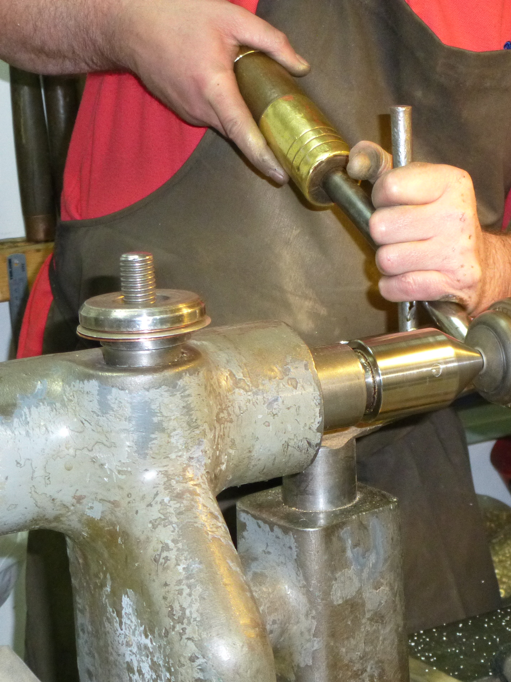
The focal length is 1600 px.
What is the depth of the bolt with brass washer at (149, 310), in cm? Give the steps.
Opposite edges: (151, 253), (79, 336)
True size ~ 5.2 cm
Size in pixels = sqrt((151 - 79)**2 + (336 - 253)**2) = 110 px
Distance from the camera = focal length * true size / size in pixels = 1600 * 5.2 / 110 = 75.6 cm
